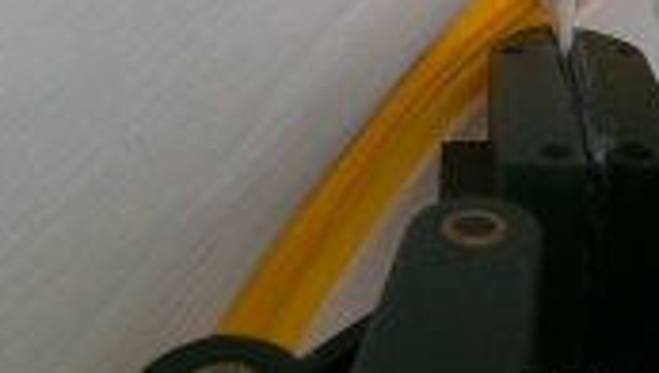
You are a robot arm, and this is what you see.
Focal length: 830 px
The spot at (215, 81) appears at a camera distance of 4.5 in.
The spot at (211, 97) has a depth from the camera of 4.5 in.
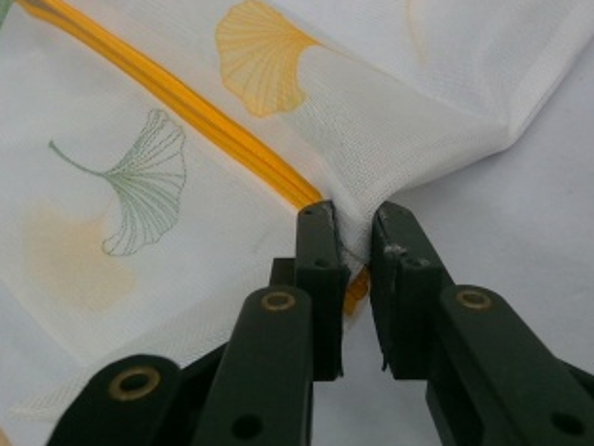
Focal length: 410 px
The spot at (511, 103) appears at a camera distance of 4.6 in.
The spot at (202, 74) has a depth from the camera of 6.3 in.
